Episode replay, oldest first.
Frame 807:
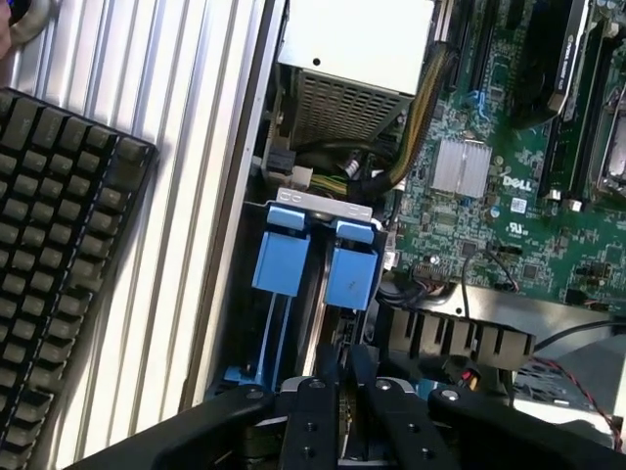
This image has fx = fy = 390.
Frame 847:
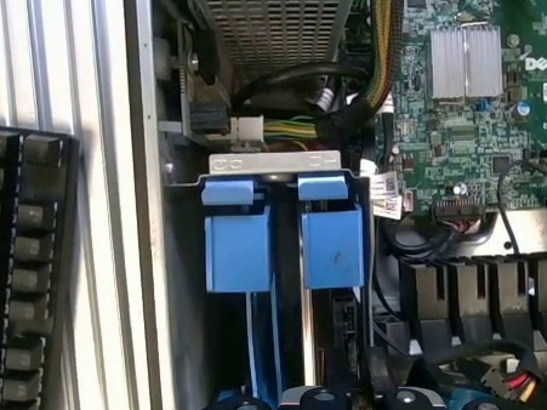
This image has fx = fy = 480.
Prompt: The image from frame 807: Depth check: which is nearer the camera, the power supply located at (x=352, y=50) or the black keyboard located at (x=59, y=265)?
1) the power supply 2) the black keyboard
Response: 1

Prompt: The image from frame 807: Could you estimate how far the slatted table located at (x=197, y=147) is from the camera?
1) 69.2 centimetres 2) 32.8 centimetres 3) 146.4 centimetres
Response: 2

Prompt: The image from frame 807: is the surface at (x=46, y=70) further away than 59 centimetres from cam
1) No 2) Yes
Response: 1

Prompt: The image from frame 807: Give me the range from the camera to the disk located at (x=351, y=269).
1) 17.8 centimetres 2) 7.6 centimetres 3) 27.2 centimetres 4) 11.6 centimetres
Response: 1

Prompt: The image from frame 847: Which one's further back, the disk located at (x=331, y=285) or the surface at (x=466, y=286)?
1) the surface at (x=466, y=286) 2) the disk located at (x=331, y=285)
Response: 1

